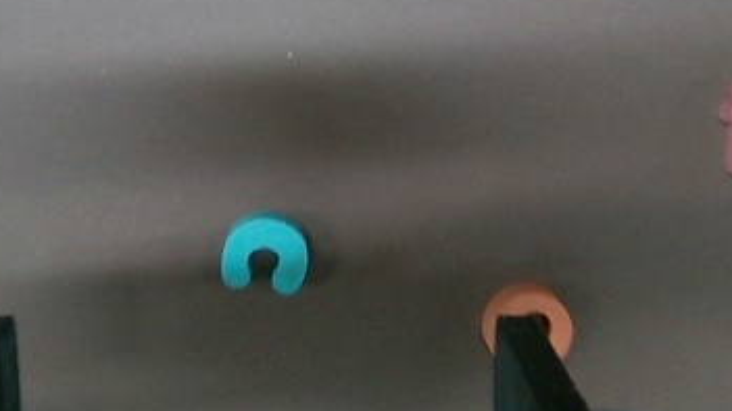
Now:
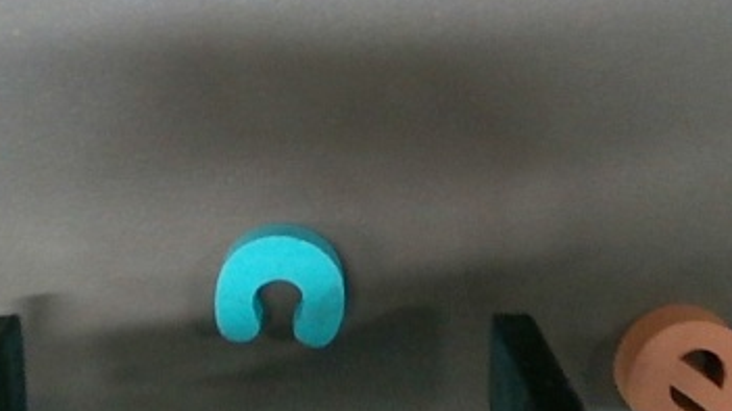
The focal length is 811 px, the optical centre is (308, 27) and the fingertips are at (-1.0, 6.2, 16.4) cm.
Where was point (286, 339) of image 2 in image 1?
[265, 288]
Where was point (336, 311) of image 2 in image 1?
[301, 272]
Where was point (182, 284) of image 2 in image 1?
[197, 247]
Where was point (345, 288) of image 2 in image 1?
[308, 257]
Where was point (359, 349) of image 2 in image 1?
[313, 296]
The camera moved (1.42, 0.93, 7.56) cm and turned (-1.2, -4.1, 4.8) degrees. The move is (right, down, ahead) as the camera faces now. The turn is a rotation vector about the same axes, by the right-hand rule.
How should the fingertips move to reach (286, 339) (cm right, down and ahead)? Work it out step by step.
Match in image 1: (265, 288)
Lens distortion: small
Without the rotation = (265, 288) rotated by (1.2, 4.1, -4.8) degrees = (344, 270)
Shift in y = 270 - 339 = -69 px
Pixels from centre = 270 - 27 = 243 px
Depth = (focal length * move down - pixels from centre * move ahead) / shift = (811 * 0.93 - 243 * 7.56) / (-69) = (754.23 - 1837.08) / (-69) = -1082.85 / (-69) = 15.7 cm
Right of the camera = (x - centre x) * depth / focal length = (286 - 308) * 15.7 / 811 = -0.4 cm
Down from the camera = (y - centre y) * depth / focal length = (339 - 27) * 15.7 / 811 = 6.0 cm
Offset = (right, down, depth) - fingertips = (-0.4, 6.0, 15.7) - (-1.0, 6.2, 16.4) = (0.6, -0.2, -0.7) cm
Between the fingers? yes
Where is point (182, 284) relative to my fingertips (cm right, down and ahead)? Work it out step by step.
Match in image 1: (197, 247)
Lens distortion: small
Without the rotation = (197, 247) rotated by (1.2, 4.1, -4.8) degrees = (274, 234)
Shift in x = 274 - 182 = 92 px
Pixels from centre = 274 - 308 = -34 px
Depth = (focal length * move right - pixels from centre * move ahead) / shift = (811 * 1.42 - (-34) * 7.56) / 92 = (1151.62 - (-257.04)) / 92 = 1408.66 / 92 = 15.3 cm
Right of the camera = (x - centre x) * depth / focal length = (182 - 308) * 15.3 / 811 = -2.4 cm
Down from the camera = (y - centre y) * depth / focal length = (284 - 27) * 15.3 / 811 = 4.8 cm
Offset = (right, down, depth) - fingertips = (-2.4, 4.8, 15.3) - (-1.0, 6.2, 16.4) = (-1.4, -1.4, -1.1) cm
Between the fingers? maybe
